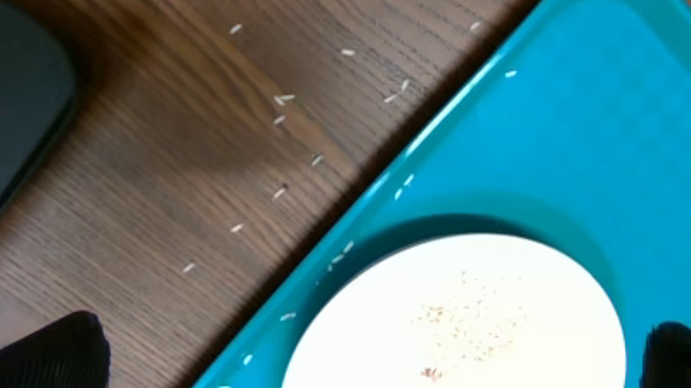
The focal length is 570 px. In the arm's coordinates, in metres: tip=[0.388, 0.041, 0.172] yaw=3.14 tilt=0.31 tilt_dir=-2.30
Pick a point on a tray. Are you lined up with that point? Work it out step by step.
Tray: at (608, 149)
Going straight down, the gripper lands at: (295, 134)
Gap right in the image ≈ 0.163 m
Gap up in the image ≈ -0.014 m
Image right, in the arm's axes = (cos(yaw), sin(yaw)) = (cos(3.14), sin(3.14)) = (-1.000, 0.002)
Image up, in the arm's axes = (-sin(yaw), cos(yaw)) = (-0.002, -1.000)
Move = gap right · image right + gap up · image up = 0.163 · (-1.000, 0.002) + (-0.014) · (-0.002, -1.000) = (-0.163, 0.014) m
Target = tip + move = (0.388, 0.041) + (-0.163, 0.014) = (0.225, 0.055) m
Length of the move = √((-0.163)² + 0.014²) = 0.164 m
Lined up (within 0.02 m)? 0.164 ≥ 0.02, so no
